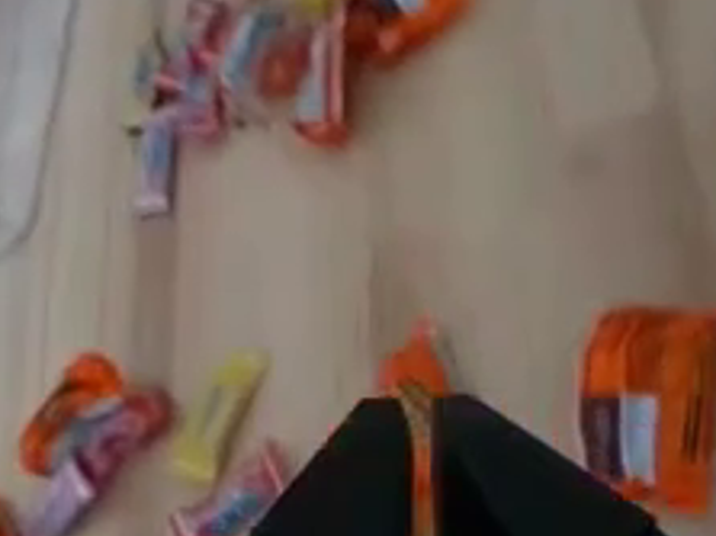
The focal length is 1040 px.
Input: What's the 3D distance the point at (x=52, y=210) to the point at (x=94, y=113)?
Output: 6.3 cm
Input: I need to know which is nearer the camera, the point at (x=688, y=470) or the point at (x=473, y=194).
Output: the point at (x=688, y=470)
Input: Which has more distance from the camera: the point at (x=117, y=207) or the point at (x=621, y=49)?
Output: the point at (x=117, y=207)
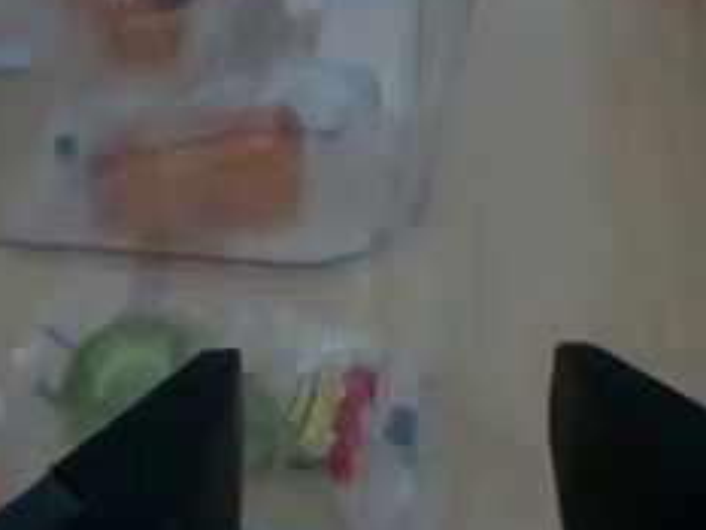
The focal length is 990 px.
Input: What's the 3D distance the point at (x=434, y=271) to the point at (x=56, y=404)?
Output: 8.0 cm
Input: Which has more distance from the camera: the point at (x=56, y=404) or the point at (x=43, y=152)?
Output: the point at (x=43, y=152)
